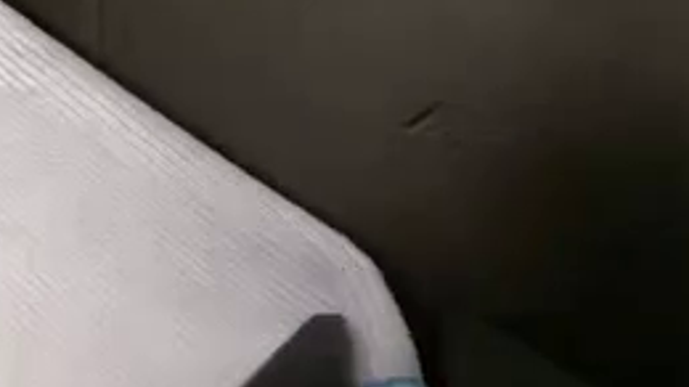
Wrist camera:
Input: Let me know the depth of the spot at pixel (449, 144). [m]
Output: 0.106 metres.
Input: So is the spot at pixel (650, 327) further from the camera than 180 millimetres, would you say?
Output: No.
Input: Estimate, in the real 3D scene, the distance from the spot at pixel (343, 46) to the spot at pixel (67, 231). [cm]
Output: 4.4 centimetres.
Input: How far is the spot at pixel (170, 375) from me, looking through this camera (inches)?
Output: 4.4 inches.
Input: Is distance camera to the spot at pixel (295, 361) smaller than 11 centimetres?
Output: Yes.
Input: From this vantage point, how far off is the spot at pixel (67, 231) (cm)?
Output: 11.4 centimetres.
